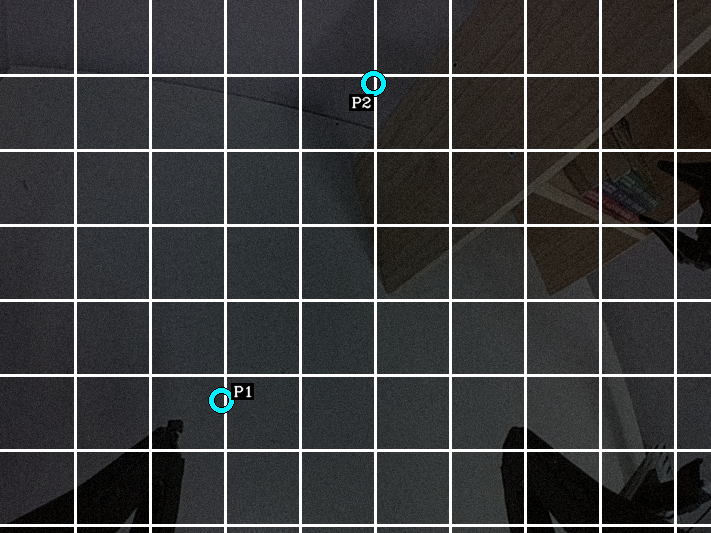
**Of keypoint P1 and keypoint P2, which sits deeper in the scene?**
Keypoint P2.

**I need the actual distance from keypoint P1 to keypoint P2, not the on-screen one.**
Approximately 488 mm.

